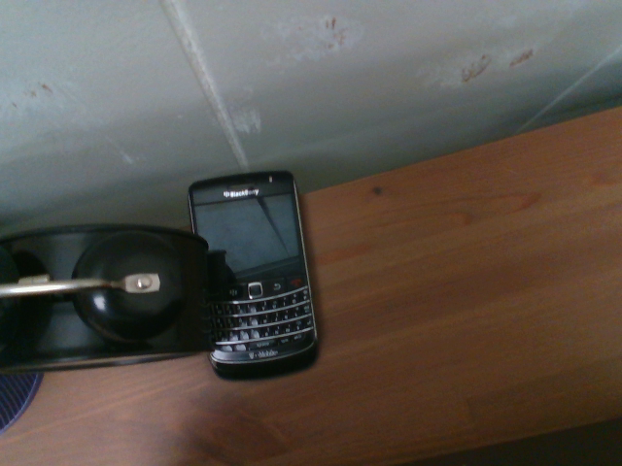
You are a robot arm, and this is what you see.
> What's the z-distance of the point at (270, 391) from the camera? Reply in plain English.
The distance from the camera to the point at (270, 391) comes out to 31.0 centimetres.
